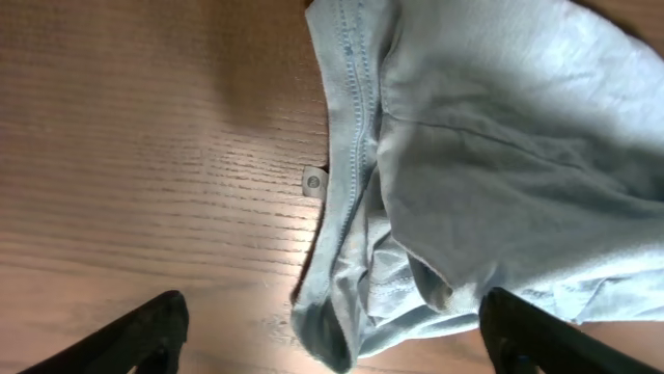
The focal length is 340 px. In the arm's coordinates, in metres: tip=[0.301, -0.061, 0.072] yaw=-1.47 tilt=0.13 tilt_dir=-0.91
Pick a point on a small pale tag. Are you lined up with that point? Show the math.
Small pale tag: pixel (314, 176)
Spot straight below the gripper: (315, 191)
Gap right in the picture: about 0.000 m
Gap up in the picture: about 0.008 m
Picture right, in the arm's axes = (cos(yaw), sin(yaw)) = (cos(-1.47), sin(-1.47)) = (0.101, -0.995)
Picture up, in the arm's axes = (-sin(yaw), cos(yaw)) = (0.995, 0.101)
Move = gap right * picture right + gap up * picture up = 0.000 * (0.101, -0.995) + 0.008 * (0.995, 0.101) = (0.008, 0.001) m
Goal = tip + move = (0.301, -0.061) + (0.008, 0.001) = (0.309, -0.060) m
Distance to move = sqrt(0.008^2 + 0.001^2) = 0.008 m
Lined up (within 0.02 m)? 0.008 < 0.02, so yes
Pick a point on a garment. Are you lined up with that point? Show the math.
Garment: pixel (494, 95)
Spot straight below the gripper: (315, 191)
Gap right in the picture: about 0.084 m
Gap up in the picture: about 0.049 m
Picture right, in the arm's axes = (cos(yaw), sin(yaw)) = (cos(-1.47), sin(-1.47)) = (0.101, -0.995)
Picture up, in the arm's axes = (-sin(yaw), cos(yaw)) = (0.995, 0.101)
Move = gap right * picture right + gap up * picture up = 0.084 * (0.101, -0.995) + 0.049 * (0.995, 0.101) = (0.057, -0.079) m
Goal = tip + move = (0.301, -0.061) + (0.057, -0.079) = (0.358, -0.140) m
Distance to move = sqrt(0.057^2 + (-0.079)^2) = 0.097 m
Lined up (within 0.02 m)? 0.097 >= 0.02, so no
